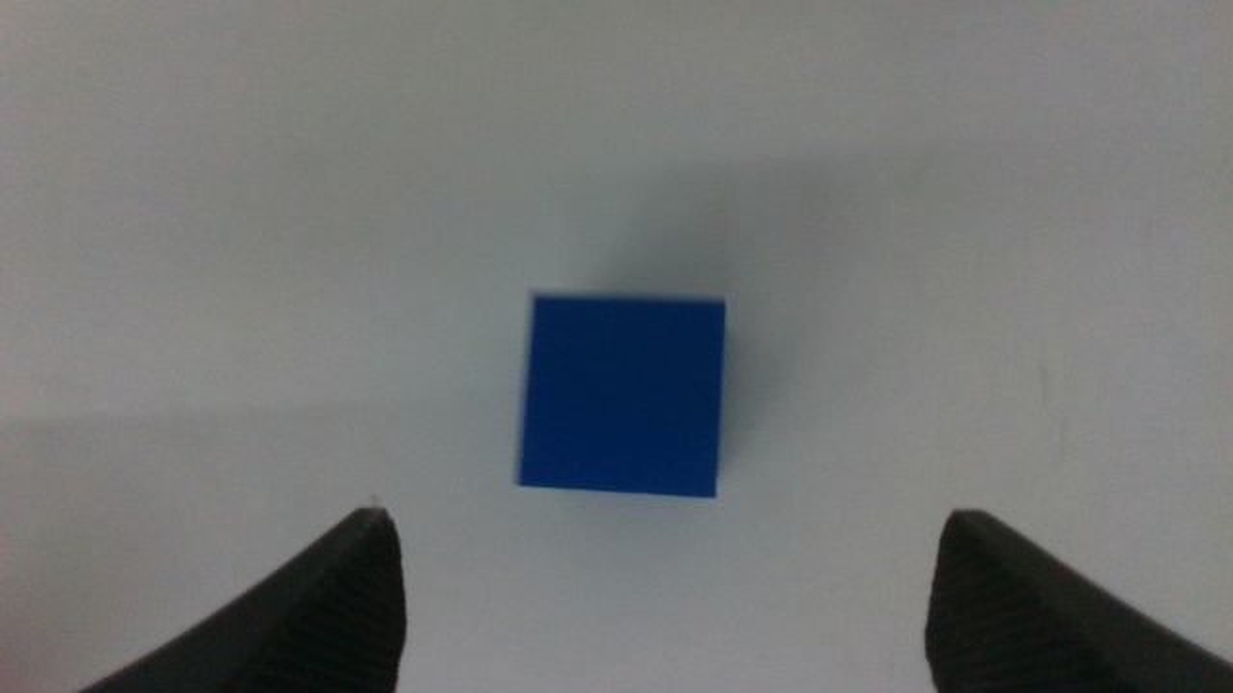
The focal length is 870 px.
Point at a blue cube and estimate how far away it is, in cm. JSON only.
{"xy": [627, 353], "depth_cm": 21.7}
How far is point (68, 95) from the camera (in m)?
0.30
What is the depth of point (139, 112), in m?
0.30
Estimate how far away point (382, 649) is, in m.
0.11
